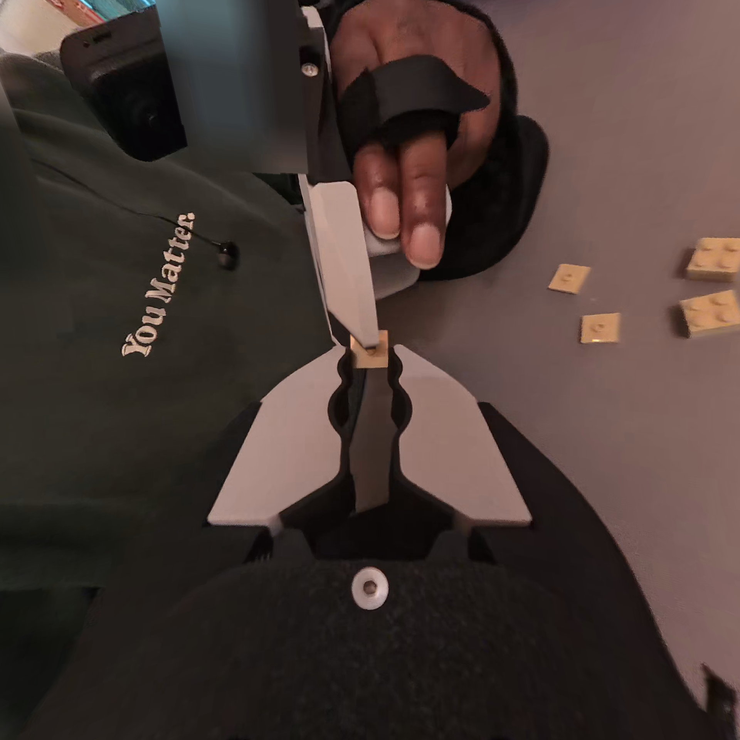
Question: how far past pixel (648, 462) is pixel (76, 460), depth-wise
Answer: Pixel (76, 460) is farther by 6.3 cm.

Question: Give the depth of the grey table at pixel (600, 440) relative to the camera.
Answer: I'd estimate 16.1 cm.

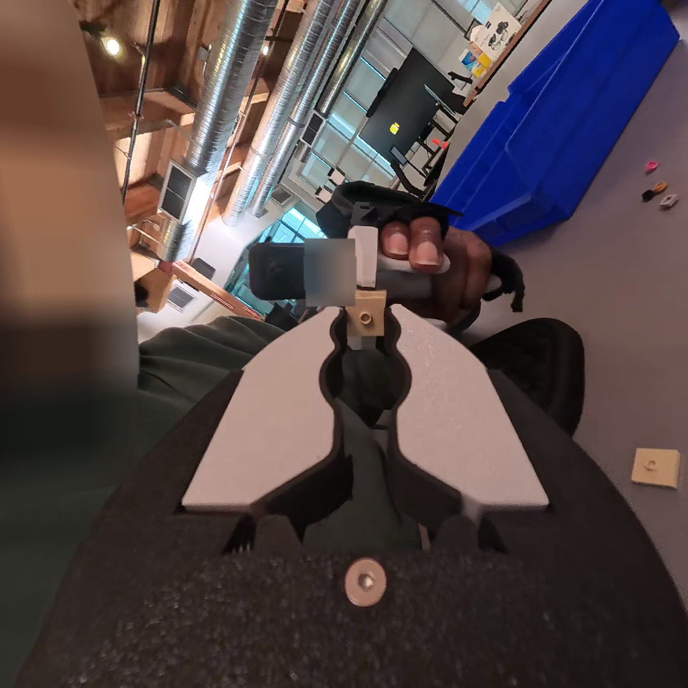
Question: how far past pixel (222, 145) is pixel (419, 77), depth-wise
Answer: Pixel (419, 77) is farther by 58.9 cm.

Question: Give the depth of pixel (629, 407) relative to the camera.
Answer: I'd estimate 17.8 cm.

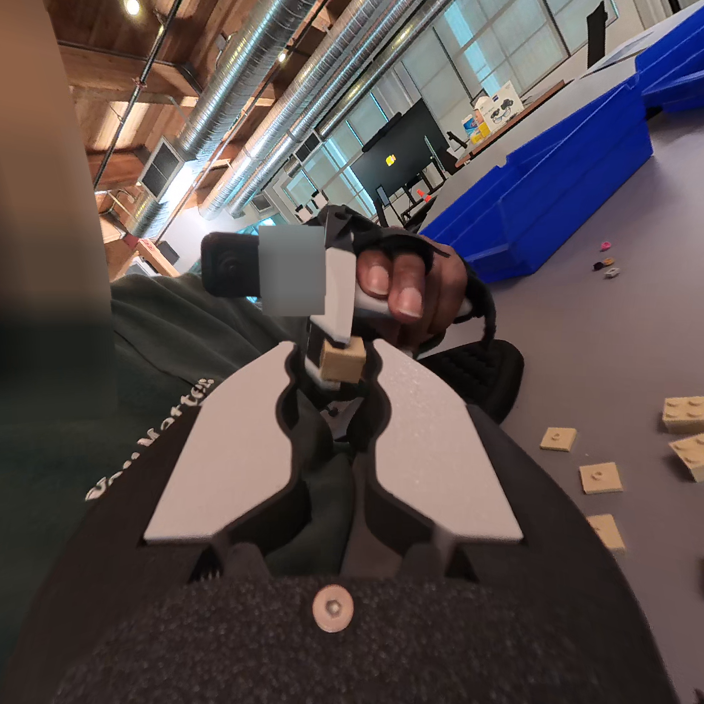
Question: how far past pixel (272, 413) is pixel (50, 531), depth-wise
Answer: Pixel (50, 531) is farther by 9.2 cm.

Question: Give the depth of the grey desk at pixel (588, 348) relative to the camera.
Answer: I'd estimate 27.4 cm.

